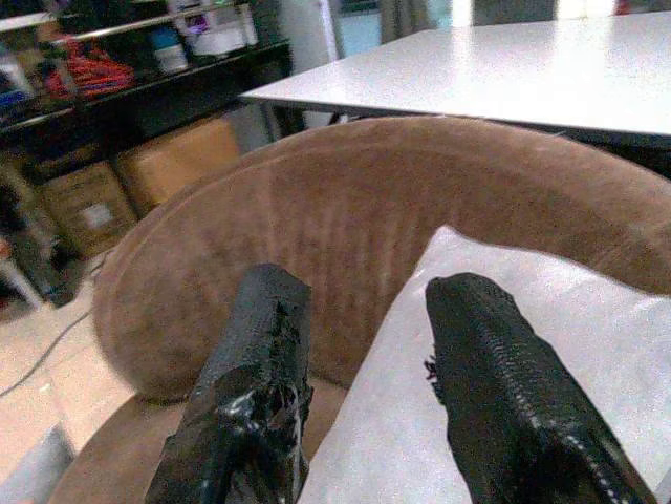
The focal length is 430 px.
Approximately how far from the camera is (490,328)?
7.3 cm

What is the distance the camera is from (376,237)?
20.79 inches

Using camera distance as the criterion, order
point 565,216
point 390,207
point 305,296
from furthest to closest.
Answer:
1. point 390,207
2. point 565,216
3. point 305,296

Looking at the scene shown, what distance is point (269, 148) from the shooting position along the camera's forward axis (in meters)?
0.657

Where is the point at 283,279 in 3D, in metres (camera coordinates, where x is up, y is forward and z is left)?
(-0.006, 0.087, 0.011)

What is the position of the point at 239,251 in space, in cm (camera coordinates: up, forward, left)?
(-0.3, 62.9, 14.3)

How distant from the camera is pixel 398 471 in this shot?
280mm

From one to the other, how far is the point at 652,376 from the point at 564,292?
0.066 meters

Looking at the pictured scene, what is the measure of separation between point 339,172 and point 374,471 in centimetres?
37.4

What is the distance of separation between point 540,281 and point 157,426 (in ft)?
1.983

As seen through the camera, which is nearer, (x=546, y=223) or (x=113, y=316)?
(x=546, y=223)

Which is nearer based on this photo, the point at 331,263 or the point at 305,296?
the point at 305,296

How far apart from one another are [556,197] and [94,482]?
2.225 ft

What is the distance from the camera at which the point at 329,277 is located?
0.579 metres

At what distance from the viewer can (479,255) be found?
33.2 centimetres

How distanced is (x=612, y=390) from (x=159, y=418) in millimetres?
643

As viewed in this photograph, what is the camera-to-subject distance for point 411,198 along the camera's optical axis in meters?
0.500

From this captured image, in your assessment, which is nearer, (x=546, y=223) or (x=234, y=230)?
(x=546, y=223)

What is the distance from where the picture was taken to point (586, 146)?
0.443m

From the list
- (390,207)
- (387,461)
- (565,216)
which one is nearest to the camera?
(387,461)

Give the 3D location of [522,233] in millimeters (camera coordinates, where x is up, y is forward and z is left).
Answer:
(15, 405, -178)

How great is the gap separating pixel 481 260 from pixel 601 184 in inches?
6.28

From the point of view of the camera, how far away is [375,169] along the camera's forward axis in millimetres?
537
